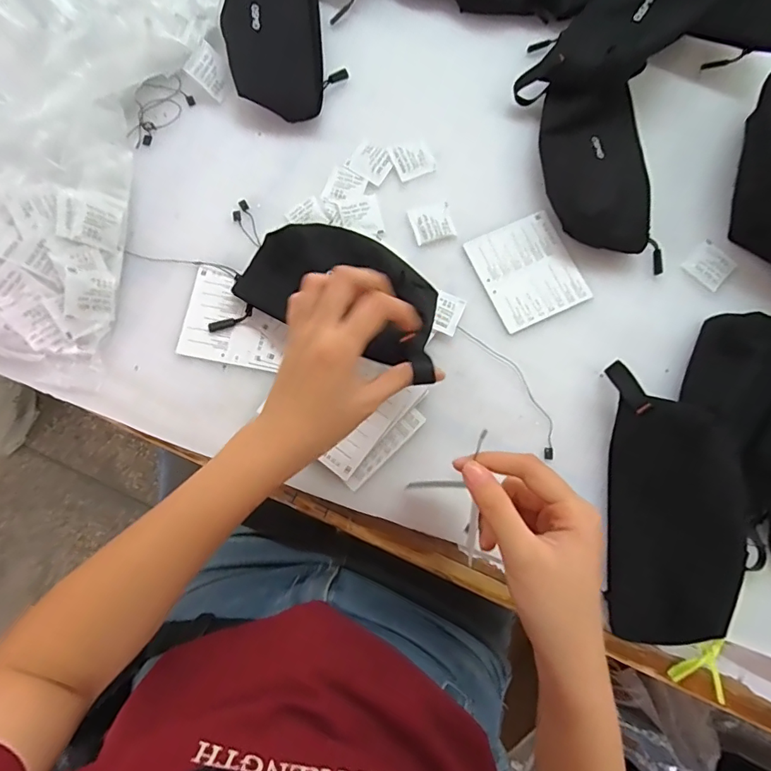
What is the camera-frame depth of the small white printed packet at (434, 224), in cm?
47.1
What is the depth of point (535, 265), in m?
0.459
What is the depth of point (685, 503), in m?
0.373
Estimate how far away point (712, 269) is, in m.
0.458
